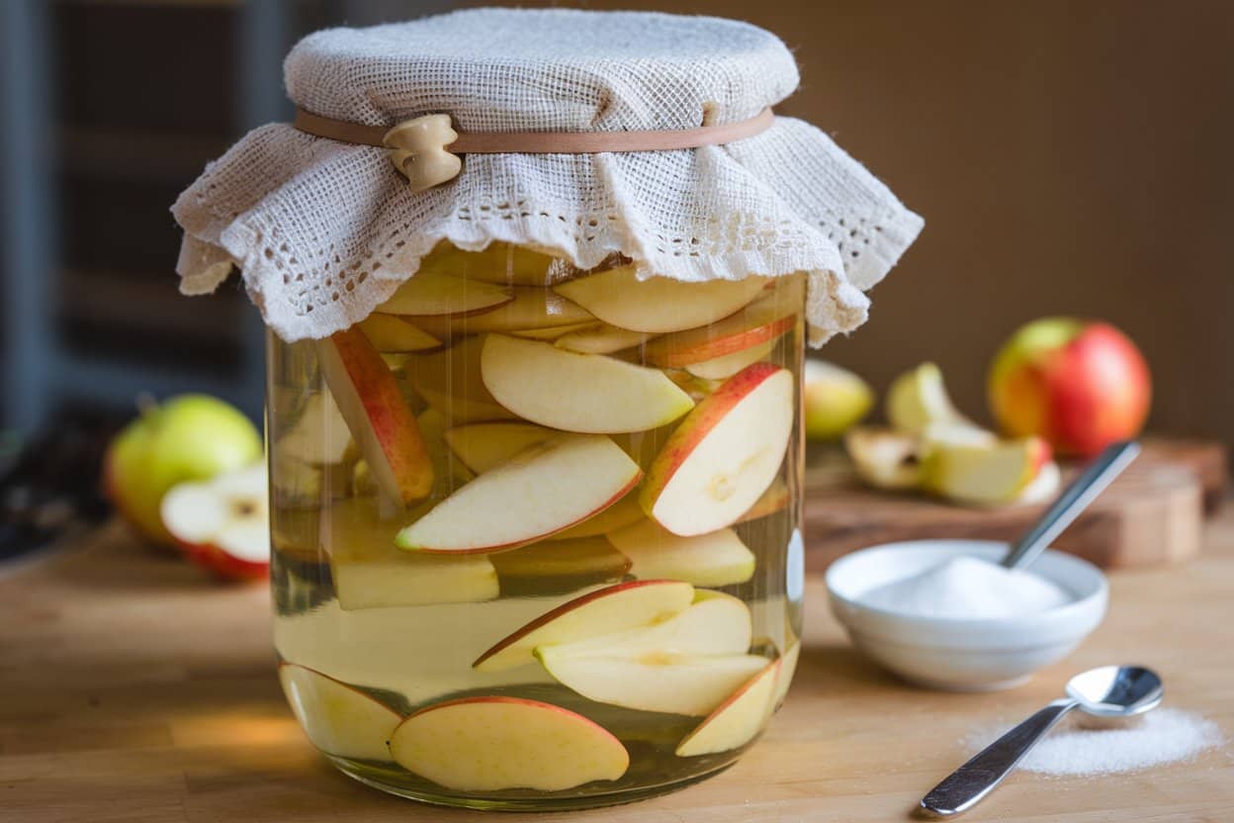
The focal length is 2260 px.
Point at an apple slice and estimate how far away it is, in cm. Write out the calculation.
Position in the image: (528, 497)
Edges: (399, 545), (630, 459)
Size in the image = sqrt((630 - 399)^2 + (545 - 459)^2) = 246 px
Physical size ≈ 6.2 cm
Distance = focal length * physical size / size in the image = 2260 * 6.2 / 246 = 57.0 cm
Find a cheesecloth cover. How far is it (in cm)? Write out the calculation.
Position in the image: (561, 206)
Edges: (178, 200), (912, 213)
Size in the image = sqrt((912 - 178)^2 + (213 - 200)^2) = 734 px
Physical size ≈ 18.3 cm
Distance = focal length * physical size / size in the image = 2260 * 18.3 / 734 = 56.3 cm
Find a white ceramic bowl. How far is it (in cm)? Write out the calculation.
Position in the image: (963, 638)
Edges: (832, 608), (1096, 626)
Size in the image = sqrt((1096 - 832)^2 + (626 - 608)^2) = 265 px
Physical size ≈ 7.9 cm
Distance = focal length * physical size / size in the image = 2260 * 7.9 / 265 = 67.4 cm
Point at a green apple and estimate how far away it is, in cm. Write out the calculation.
Position in the image: (174, 455)
Edges: (111, 499), (238, 411)
Size in the image = sqrt((238 - 111)^2 + (499 - 411)^2) = 155 px
Physical size ≈ 5.7 cm
Distance = focal length * physical size / size in the image = 2260 * 5.7 / 155 = 83.1 cm
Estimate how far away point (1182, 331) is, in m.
0.940
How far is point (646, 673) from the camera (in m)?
0.586
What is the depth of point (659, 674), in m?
0.588
